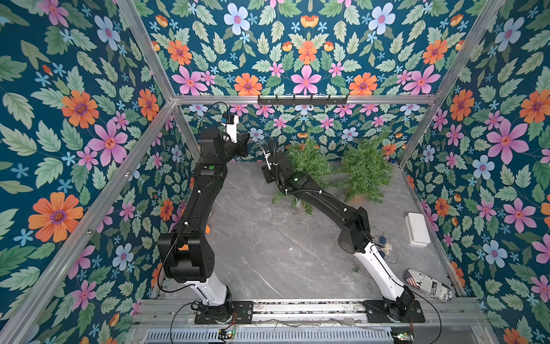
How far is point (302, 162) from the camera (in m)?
0.80
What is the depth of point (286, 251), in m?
0.90
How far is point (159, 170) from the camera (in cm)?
90.5
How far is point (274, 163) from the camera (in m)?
0.70
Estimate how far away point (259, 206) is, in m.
1.04
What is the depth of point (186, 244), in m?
0.44
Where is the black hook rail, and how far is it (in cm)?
(261, 101), 93.3 cm
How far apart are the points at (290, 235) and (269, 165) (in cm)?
38.6
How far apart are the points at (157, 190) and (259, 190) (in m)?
0.46
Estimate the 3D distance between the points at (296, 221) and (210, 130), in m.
0.57
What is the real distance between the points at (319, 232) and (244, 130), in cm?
63.6
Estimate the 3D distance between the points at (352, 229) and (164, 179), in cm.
83.4
